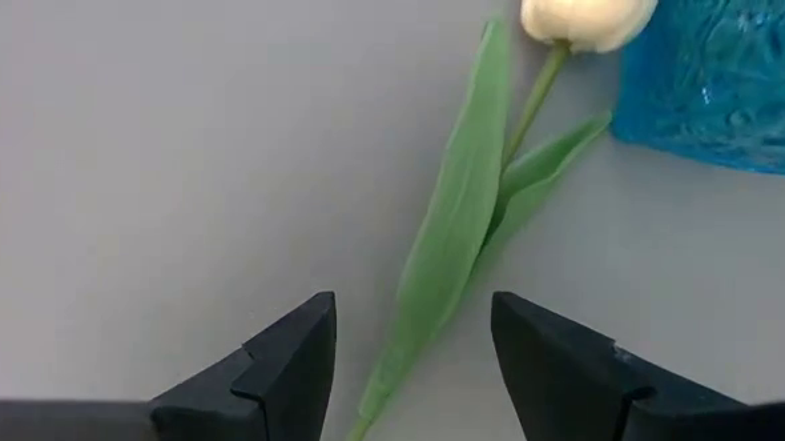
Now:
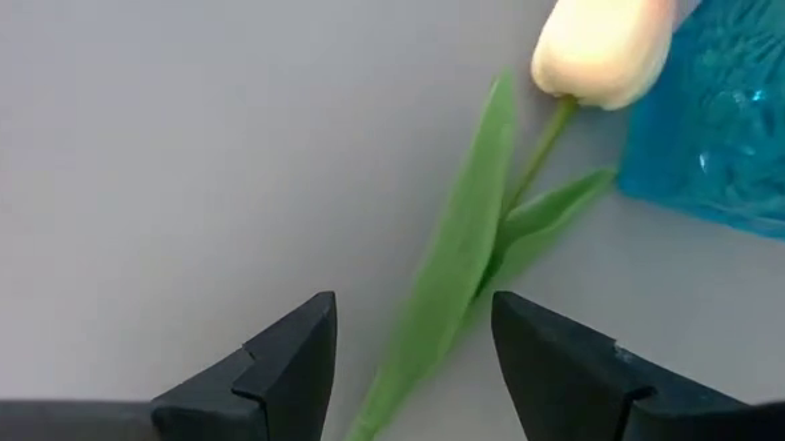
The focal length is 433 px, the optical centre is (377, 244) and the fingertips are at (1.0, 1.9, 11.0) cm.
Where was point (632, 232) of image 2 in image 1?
[630, 180]
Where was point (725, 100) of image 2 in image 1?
[727, 26]
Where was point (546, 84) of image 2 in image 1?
[537, 31]
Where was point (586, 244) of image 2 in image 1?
[585, 194]
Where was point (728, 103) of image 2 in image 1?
[730, 29]
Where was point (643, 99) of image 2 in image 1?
[638, 37]
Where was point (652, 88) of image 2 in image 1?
[647, 24]
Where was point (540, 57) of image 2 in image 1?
[531, 3]
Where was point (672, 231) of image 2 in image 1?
[670, 176]
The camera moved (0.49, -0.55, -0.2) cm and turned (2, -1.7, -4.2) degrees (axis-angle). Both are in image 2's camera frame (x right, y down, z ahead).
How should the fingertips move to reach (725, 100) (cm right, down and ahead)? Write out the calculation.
In image 1: (727, 26)
Lens distortion: small
Without the rotation = (727, 26) rotated by (-2, 1.7, 4.2) degrees = (758, 66)
Shift in y = 66 - 100 = -34 px
Pixels from centre = 66 - 244 = -178 px
Depth = (focal length · move down - pixels from centre · move ahead) / shift = (433 · (-0.55) - (-178) · (-0.2)) / (-34) = (-238.15 - 35.6) / (-34) = -273.75 / (-34) = 8.1 cm
Right of the camera = (x - centre x) · depth / focal length = (725 - 377) · 8.1 / 433 = 6.5 cm
Down from the camera = (y - centre y) · depth / focal length = (100 - 244) · 8.1 / 433 = -2.7 cm
From the fingertips = (right, down, depth) - fingertips = (6.5, -2.7, 8.1) - (1.0, 1.9, 11.0) = (5.5, -4.6, -2.9) cm
Between the fingers? no
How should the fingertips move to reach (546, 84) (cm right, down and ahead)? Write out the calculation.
In image 1: (537, 31)
Lens distortion: small
Without the rotation = (537, 31) rotated by (-2, 1.7, 4.2) degrees = (564, 60)
Shift in y = 60 - 84 = -24 px
Pixels from centre = 60 - 244 = -184 px
Depth = (focal length · move down - pixels from centre · move ahead) / shift = (433 · (-0.55) - (-184) · (-0.2)) / (-24) = (-238.15 - 36.8) / (-24) = -274.95 / (-24) = 11.5 cm
Right of the camera = (x - centre x) · depth / focal length = (546 - 377) · 11.5 / 433 = 4.5 cm
Down from the camera = (y - centre y) · depth / focal length = (84 - 244) · 11.5 / 433 = -4.2 cm
From the fingertips = (right, down, depth) - fingertips = (4.5, -4.2, 11.5) - (1.0, 1.9, 11.0) = (3.5, -6.1, 0.5) cm
Between the fingers? no
